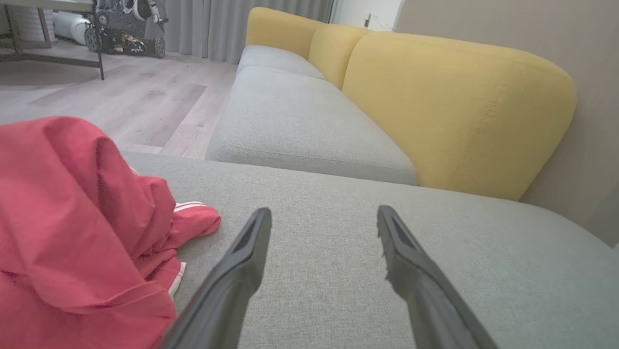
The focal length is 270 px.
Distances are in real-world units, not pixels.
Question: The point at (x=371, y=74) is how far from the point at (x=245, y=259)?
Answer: 50.5 inches

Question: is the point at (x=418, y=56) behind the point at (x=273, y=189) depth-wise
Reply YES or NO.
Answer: YES

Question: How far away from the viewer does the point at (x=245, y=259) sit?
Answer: 3.1 inches

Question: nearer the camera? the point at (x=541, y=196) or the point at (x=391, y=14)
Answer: the point at (x=541, y=196)

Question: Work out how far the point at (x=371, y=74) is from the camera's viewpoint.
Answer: 48.4 inches

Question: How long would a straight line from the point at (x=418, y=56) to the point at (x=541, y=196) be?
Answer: 23.0 inches

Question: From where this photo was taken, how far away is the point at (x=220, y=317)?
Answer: 2.4 inches

